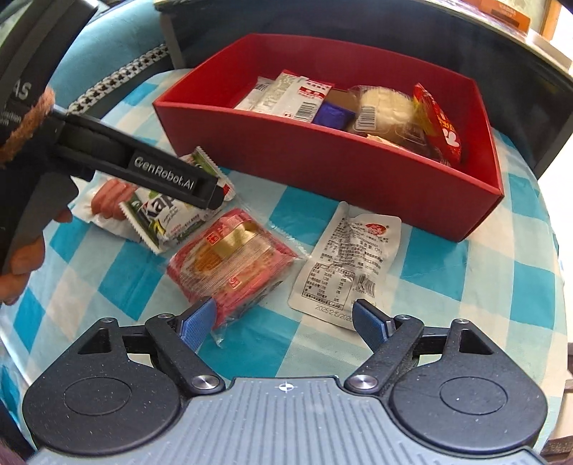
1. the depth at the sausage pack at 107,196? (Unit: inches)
8.4 in
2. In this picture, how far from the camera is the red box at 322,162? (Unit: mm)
183 mm
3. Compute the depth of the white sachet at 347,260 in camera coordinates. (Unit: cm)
17.5 cm
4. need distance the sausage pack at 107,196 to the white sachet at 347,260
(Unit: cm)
22.2 cm
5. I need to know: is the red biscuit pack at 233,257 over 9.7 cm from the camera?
Yep
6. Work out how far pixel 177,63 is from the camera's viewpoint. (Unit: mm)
350 mm
